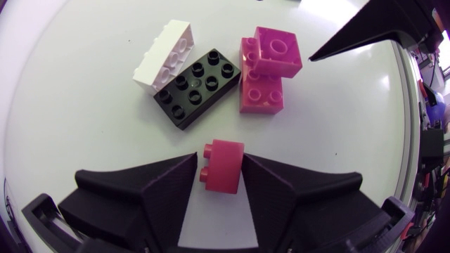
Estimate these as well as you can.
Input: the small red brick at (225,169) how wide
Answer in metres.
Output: ~0.019 m.
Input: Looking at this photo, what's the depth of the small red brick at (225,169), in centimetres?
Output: ~8.8 cm.
